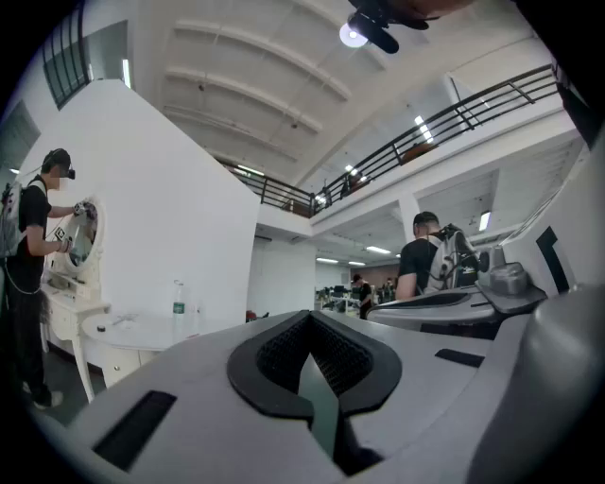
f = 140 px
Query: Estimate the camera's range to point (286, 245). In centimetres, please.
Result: around 465cm
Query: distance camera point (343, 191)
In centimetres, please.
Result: around 326cm
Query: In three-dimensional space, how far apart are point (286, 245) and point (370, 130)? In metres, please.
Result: around 4.54m
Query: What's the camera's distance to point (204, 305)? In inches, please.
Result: around 37in
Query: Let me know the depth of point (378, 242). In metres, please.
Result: around 4.75m
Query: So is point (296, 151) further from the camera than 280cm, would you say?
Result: yes
